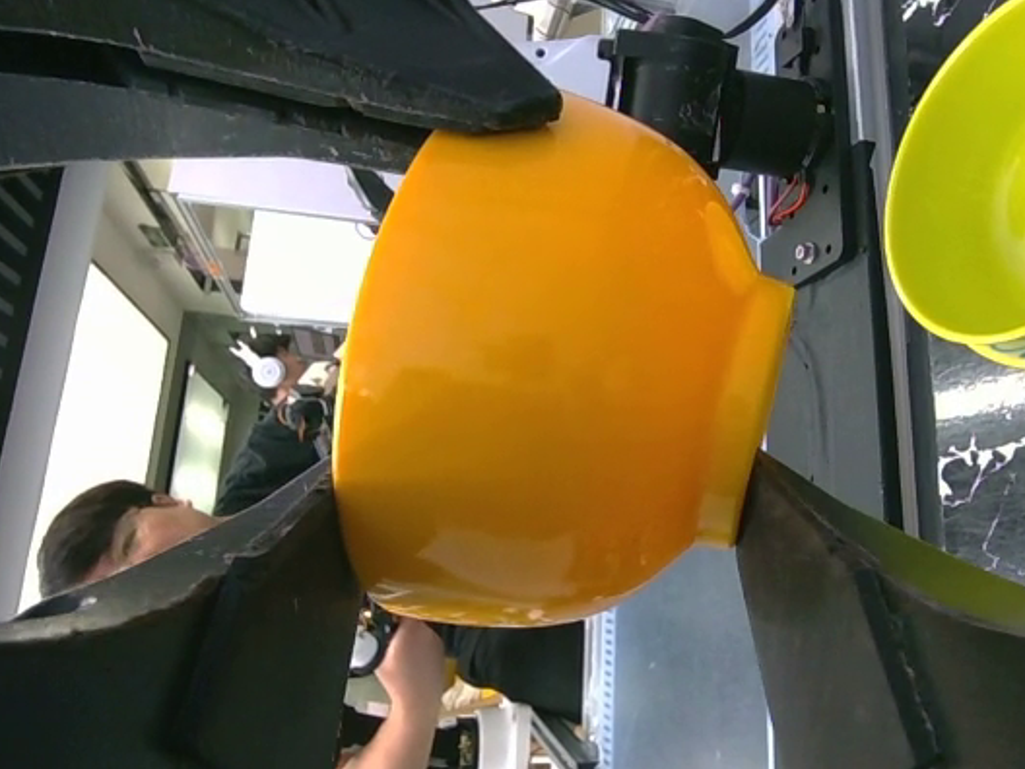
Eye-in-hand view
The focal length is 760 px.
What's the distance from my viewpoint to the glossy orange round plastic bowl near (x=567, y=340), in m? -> I'd say 0.108 m.
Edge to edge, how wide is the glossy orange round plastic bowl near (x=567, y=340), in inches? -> Close to 2.5 in.
